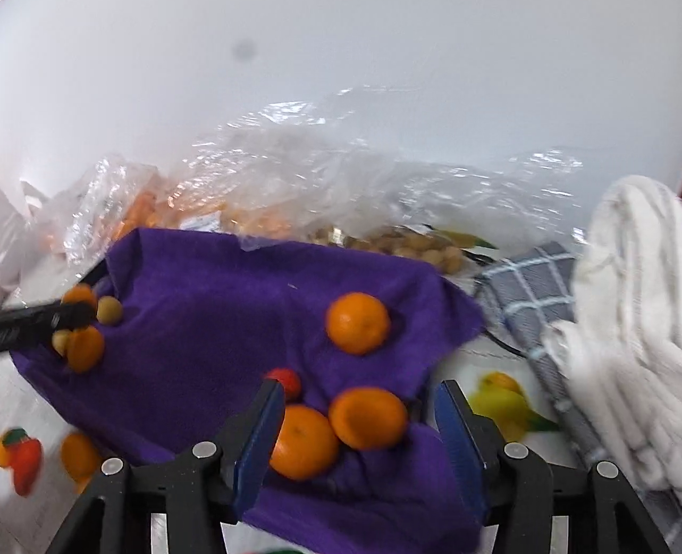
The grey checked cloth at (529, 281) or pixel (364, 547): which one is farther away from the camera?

the grey checked cloth at (529, 281)

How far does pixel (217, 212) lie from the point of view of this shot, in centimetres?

33.0 cm

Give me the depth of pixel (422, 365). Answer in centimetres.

18.7 cm

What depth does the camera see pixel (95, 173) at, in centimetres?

32.5 cm

